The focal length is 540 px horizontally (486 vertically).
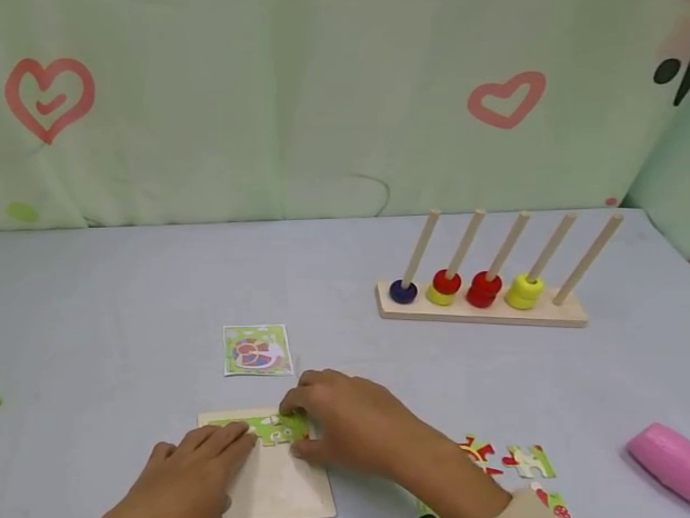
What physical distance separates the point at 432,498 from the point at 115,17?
0.546 m

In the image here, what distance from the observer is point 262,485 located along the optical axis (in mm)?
490

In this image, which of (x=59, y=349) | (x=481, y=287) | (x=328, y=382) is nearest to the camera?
(x=328, y=382)

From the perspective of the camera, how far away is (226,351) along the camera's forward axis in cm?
58.4

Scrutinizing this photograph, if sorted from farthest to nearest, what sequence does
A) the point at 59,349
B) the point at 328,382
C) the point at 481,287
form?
1. the point at 481,287
2. the point at 59,349
3. the point at 328,382

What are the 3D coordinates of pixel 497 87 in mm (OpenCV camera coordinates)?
(167, -219, 674)

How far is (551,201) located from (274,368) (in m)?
0.482

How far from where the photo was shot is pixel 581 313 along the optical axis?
679mm

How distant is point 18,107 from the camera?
0.514 meters

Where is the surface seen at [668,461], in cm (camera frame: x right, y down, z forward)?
(25.5, 18.4, 55.0)

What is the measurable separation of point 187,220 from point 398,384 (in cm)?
35.3

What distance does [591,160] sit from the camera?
0.793 m

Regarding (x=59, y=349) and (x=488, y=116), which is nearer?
(x=59, y=349)

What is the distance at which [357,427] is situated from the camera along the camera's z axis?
43.6cm

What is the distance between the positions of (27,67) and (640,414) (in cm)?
70.9

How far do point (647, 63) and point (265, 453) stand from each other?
62.1 cm

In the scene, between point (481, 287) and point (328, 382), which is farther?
point (481, 287)

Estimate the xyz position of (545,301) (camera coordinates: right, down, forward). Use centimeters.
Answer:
(21.2, 5.0, 68.8)

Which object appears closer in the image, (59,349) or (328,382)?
(328,382)

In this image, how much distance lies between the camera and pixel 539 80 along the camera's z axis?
26.62 inches

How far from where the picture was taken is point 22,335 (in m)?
0.533

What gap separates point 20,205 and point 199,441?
0.416m

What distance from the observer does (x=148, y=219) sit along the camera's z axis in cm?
70.6
